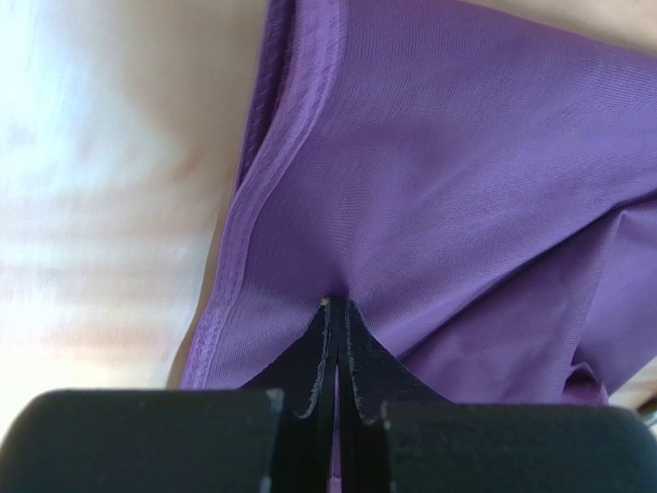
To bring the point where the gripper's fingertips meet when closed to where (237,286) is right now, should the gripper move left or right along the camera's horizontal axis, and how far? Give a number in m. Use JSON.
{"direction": "left", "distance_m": 0.029}

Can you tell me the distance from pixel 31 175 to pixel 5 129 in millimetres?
11

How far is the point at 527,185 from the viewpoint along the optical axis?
5.43 inches

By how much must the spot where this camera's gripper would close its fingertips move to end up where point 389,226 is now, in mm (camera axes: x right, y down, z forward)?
(15, -26, -17)

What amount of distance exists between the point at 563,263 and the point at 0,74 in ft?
0.580

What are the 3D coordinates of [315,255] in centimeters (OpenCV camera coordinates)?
(-0.4, 0.3, 13.0)

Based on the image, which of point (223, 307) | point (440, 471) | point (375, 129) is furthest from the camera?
point (223, 307)

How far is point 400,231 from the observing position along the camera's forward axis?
13.5cm

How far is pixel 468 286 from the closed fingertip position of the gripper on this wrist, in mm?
51

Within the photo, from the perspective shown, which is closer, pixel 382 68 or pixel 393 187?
pixel 382 68

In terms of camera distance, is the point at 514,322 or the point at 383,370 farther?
the point at 514,322

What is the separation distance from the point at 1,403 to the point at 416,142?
147 mm

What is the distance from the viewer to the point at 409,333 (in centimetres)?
17.3

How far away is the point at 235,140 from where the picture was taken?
0.332 ft

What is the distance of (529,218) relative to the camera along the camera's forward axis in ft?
0.487

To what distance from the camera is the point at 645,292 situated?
21.4 centimetres

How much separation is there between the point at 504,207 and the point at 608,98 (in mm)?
41

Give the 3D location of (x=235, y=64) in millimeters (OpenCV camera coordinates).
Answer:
(-19, -37, 90)

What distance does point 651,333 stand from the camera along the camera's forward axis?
24.4 cm

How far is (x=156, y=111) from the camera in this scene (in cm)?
9.2

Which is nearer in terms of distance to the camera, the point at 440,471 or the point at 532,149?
the point at 440,471

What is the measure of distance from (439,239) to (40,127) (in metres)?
0.109

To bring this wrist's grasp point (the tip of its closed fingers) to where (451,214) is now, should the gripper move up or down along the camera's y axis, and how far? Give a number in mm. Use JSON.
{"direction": "up", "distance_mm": 30}

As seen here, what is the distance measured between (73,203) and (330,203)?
0.198 feet

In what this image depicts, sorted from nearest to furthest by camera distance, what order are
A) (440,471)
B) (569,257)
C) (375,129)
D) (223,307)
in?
(440,471)
(375,129)
(223,307)
(569,257)

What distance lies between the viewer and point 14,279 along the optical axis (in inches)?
4.31

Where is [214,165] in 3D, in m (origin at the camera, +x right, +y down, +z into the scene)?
(-0.026, -0.019, 0.104)
